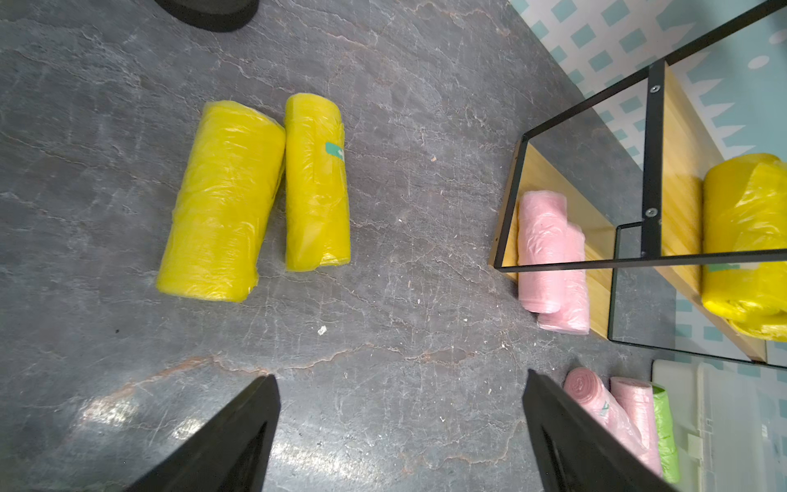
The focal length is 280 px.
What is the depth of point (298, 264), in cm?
21.0
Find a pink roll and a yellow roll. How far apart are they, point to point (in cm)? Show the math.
Pink roll: at (542, 206), depth ≈ 35.5 cm
Yellow roll: at (233, 169), depth ≈ 19.2 cm
Offset in the image plane ≈ 30.2 cm
Depth offset = 35.5 − 19.2 = 16.3 cm
Straight-line distance = √(offset in the image plane² + depth offset²) = √(30.2² + 16.3²) = 34.3 cm
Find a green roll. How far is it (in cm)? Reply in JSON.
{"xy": [668, 449], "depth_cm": 44.5}
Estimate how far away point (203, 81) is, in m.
0.230
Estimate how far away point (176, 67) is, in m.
0.222
